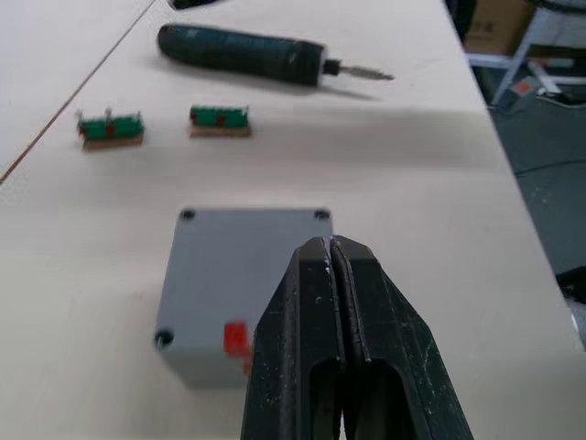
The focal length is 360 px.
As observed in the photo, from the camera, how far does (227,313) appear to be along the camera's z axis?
14.4cm

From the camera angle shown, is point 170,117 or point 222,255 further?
point 170,117

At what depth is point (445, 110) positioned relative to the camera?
0.342 metres

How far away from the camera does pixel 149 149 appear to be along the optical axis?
0.282 m

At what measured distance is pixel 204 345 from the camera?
137 millimetres

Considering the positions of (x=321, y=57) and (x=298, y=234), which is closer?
(x=298, y=234)

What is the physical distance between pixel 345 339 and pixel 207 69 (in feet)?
1.156

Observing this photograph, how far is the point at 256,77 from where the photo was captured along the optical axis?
1.157 feet

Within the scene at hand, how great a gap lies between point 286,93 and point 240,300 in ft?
0.806

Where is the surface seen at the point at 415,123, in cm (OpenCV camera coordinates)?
(11.1, -8.7, 32.5)

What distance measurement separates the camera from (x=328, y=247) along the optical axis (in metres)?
0.092

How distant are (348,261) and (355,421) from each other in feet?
0.097

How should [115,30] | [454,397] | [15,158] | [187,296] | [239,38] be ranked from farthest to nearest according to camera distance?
[115,30], [239,38], [15,158], [187,296], [454,397]

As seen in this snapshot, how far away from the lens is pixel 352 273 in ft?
0.235

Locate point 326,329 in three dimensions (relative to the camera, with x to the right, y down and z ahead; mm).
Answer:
(6, 19, 62)

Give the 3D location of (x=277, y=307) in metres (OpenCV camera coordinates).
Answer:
(-0.003, 0.017, 0.069)

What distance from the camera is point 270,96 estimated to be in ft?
1.101

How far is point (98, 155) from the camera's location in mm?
276

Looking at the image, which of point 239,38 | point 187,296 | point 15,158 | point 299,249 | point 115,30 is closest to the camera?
point 299,249

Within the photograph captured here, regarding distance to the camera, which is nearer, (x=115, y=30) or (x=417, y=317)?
(x=417, y=317)

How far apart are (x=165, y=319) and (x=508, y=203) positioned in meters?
0.255

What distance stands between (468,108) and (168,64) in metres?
0.300

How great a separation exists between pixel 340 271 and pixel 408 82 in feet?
1.132
